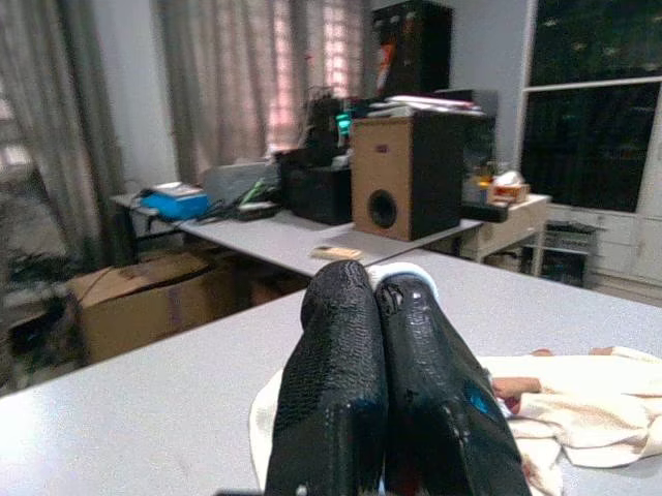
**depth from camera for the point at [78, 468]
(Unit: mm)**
418 mm

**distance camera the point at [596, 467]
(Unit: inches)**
15.6 in

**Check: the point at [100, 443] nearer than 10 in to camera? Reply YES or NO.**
NO

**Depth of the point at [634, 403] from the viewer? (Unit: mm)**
455 mm

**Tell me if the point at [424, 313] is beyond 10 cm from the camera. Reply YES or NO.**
NO

